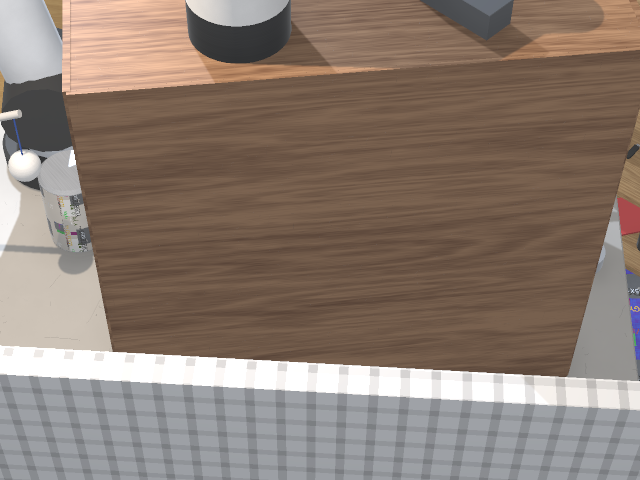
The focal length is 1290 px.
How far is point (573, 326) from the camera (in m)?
1.387
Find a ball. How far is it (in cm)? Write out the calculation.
Position in the image: (24, 165)
Endpoints: (8, 165), (40, 165)
Apparent span = 40 - 8 = 32 px
Actual span ≈ 3.4 cm
Distance from the camera = focal length × actual span / apparent span = 1290 × 3.4 / 32 = 137.1 cm
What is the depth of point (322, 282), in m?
1.276
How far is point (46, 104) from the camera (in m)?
1.540
